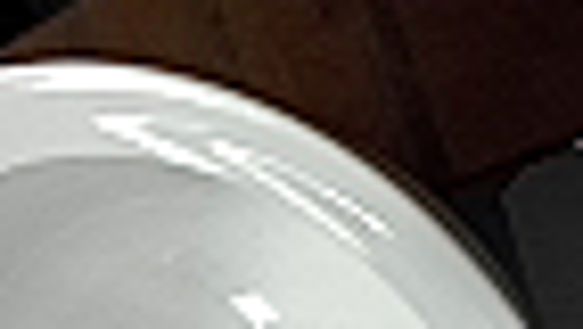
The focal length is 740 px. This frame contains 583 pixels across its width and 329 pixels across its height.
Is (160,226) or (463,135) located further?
(463,135)

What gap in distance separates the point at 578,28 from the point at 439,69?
0.18 meters

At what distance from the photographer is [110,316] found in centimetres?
16.9

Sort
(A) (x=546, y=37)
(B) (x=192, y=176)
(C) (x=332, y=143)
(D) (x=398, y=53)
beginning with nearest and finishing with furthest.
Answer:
(C) (x=332, y=143)
(B) (x=192, y=176)
(A) (x=546, y=37)
(D) (x=398, y=53)

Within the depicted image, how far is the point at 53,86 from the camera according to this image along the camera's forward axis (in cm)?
13.7

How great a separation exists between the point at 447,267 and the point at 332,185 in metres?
0.02

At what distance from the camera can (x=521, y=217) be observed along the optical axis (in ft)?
1.84

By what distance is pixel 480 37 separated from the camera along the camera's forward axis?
2.874 feet

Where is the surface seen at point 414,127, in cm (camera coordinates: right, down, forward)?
(16.0, -4.8, 95.3)

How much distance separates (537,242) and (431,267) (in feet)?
1.54

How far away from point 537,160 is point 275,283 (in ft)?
1.54

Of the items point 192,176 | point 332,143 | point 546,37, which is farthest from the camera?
point 546,37

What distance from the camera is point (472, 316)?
11.3cm

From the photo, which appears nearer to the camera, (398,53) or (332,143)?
(332,143)

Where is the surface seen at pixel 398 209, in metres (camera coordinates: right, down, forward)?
(0.017, 0.007, 0.116)

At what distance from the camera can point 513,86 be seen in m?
0.85

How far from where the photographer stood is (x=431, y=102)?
932 mm

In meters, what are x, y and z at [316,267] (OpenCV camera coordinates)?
(0.005, 0.020, 0.146)

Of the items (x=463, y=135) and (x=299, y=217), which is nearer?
(x=299, y=217)

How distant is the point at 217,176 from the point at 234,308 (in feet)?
0.10

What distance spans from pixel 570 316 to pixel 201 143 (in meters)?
0.48

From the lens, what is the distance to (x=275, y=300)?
0.15m

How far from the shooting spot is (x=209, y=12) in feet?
3.88
